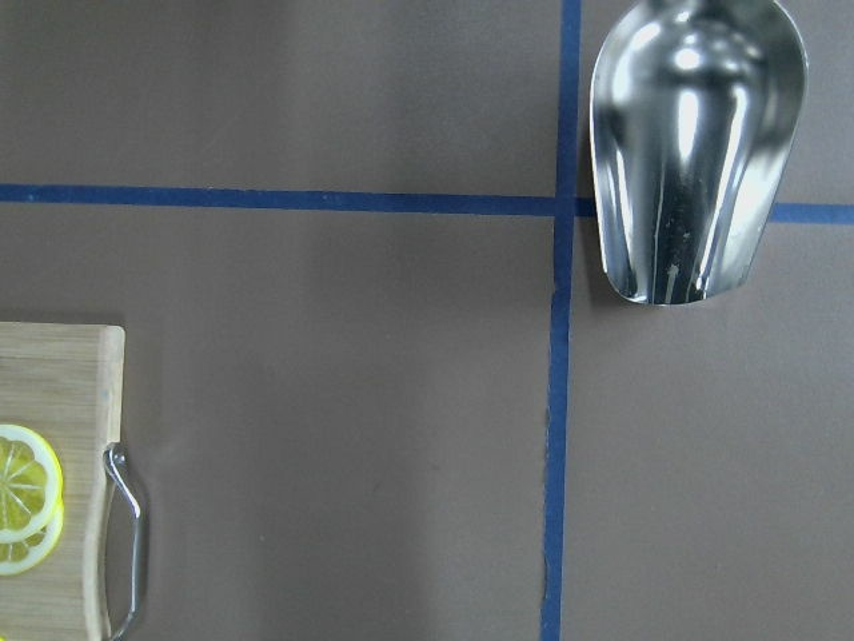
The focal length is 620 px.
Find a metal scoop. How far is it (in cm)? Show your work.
Position in the image: (698, 92)
Edges: (593, 152), (787, 152)
Size in the image = 787 - 593 = 194 px
Physical size ≈ 9.1 cm
Distance = focal length * physical size / size in the image = 620 * 9.1 / 194 = 29.1 cm
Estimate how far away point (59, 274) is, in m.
0.34
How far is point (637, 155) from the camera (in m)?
0.30
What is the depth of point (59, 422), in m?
0.32
